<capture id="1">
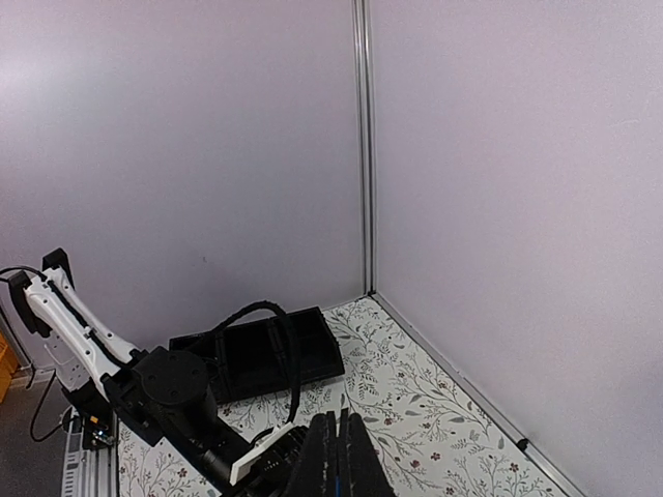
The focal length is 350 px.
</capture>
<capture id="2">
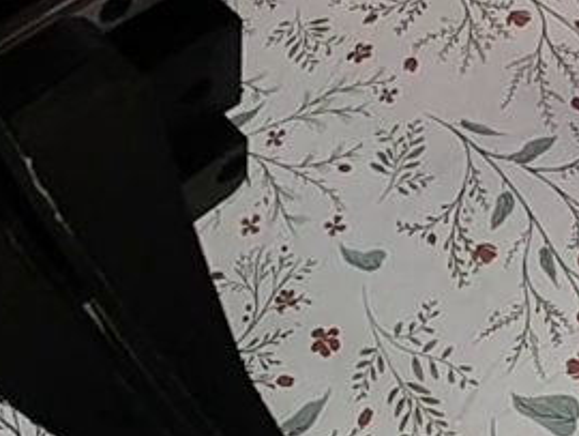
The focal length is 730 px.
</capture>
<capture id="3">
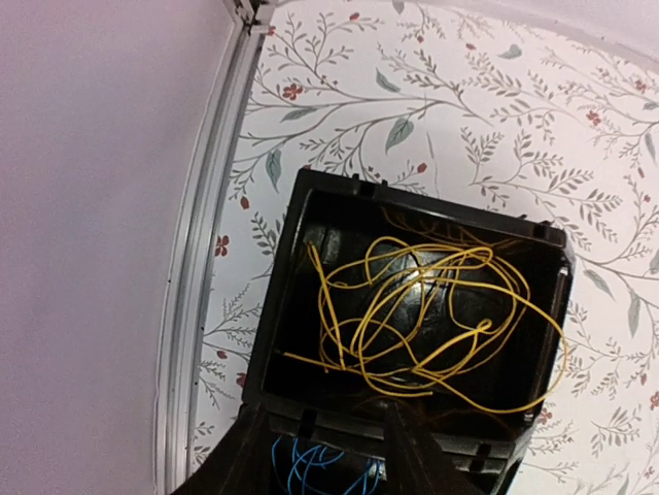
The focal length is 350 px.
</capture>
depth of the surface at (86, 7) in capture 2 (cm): 10.9
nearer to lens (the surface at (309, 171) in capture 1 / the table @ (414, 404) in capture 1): table @ (414, 404) in capture 1
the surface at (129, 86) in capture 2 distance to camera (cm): 9.6
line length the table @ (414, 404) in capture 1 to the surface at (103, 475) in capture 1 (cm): 63.7
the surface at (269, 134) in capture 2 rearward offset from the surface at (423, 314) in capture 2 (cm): 10.6
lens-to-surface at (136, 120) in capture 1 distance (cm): 62.8
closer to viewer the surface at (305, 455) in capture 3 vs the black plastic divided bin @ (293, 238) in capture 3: black plastic divided bin @ (293, 238) in capture 3
